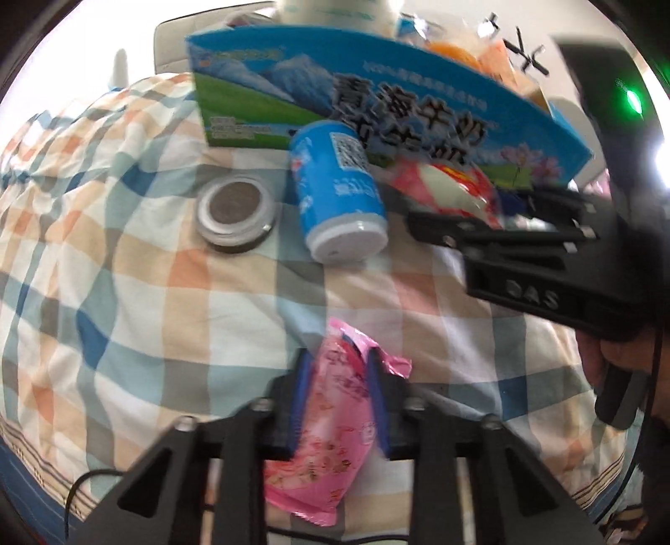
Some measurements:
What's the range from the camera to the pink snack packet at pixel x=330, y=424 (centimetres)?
~11.1 centimetres
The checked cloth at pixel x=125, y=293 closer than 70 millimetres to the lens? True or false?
False
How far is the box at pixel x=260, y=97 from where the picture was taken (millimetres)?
~150 millimetres
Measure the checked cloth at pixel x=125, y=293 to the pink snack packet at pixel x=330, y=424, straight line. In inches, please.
~5.5 inches
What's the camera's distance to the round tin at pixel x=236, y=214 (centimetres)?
~14.2 centimetres
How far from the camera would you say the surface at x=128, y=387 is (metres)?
~0.101 metres
